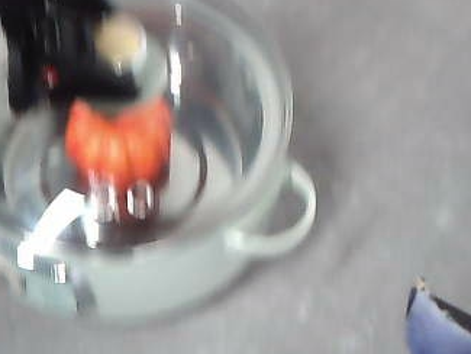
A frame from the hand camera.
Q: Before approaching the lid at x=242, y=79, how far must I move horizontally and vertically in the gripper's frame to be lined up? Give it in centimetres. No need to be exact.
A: 5 to the right and 4 down
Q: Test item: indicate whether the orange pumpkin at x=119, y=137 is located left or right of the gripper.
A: left
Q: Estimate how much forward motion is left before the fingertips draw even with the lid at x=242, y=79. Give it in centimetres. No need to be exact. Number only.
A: 37
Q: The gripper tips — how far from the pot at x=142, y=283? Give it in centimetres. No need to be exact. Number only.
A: 29
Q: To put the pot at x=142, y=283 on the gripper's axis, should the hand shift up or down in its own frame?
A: down
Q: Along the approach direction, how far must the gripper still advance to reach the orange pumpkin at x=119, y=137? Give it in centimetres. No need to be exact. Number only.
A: 32
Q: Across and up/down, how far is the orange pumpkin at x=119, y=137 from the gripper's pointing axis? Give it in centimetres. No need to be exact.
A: 4 to the left and 7 down
